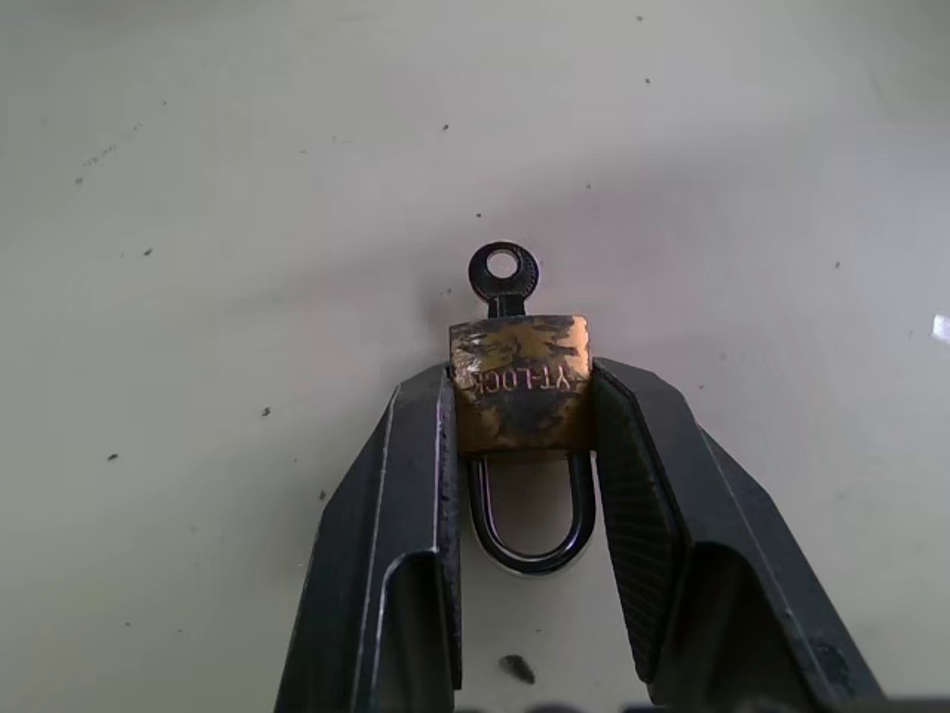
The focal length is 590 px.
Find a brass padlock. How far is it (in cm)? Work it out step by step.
Pixel: (520, 364)
Edge pixels: (516, 245), (526, 574)
Size in the image = √((526 - 516)² + (574 - 245)²) = 329 px
Actual size ≈ 5.3 cm
Distance from the camera = focal length · actual size / size in the image = 590 · 5.3 / 329 = 9.5 cm
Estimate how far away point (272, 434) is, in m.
0.108
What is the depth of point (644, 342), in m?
0.112
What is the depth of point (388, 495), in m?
0.067
